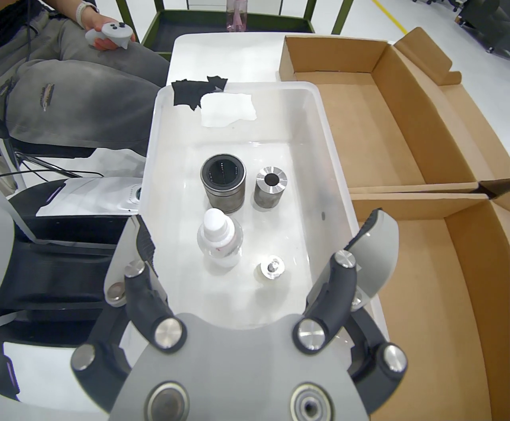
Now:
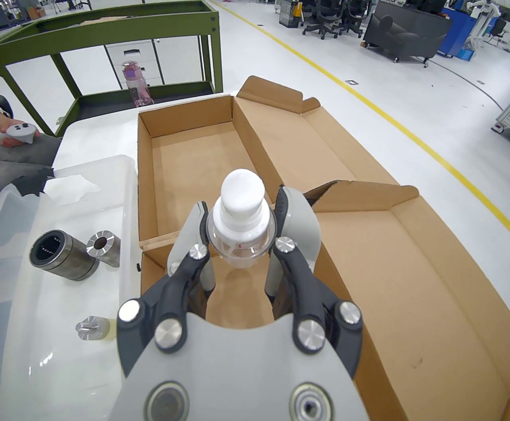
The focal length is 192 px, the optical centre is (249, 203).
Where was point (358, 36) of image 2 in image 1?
[454, 9]
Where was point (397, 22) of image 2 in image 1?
[502, 7]
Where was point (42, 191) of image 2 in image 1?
[199, 105]
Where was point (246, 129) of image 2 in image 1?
[404, 88]
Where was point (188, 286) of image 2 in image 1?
on the gripper
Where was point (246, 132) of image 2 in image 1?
[403, 91]
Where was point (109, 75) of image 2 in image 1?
out of view
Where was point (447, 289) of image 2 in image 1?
out of view
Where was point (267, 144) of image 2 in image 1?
[441, 113]
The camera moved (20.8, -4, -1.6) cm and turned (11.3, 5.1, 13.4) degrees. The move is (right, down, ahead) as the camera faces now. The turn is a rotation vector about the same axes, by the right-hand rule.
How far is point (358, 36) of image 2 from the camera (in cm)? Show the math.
Same point in image 1: (454, 9)
Lens distortion: too large to triangulate
Depth ≈ 322.1 cm
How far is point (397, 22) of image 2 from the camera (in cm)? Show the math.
Same point in image 1: (502, 7)
Lens distortion: too large to triangulate
Depth ≈ 224.3 cm
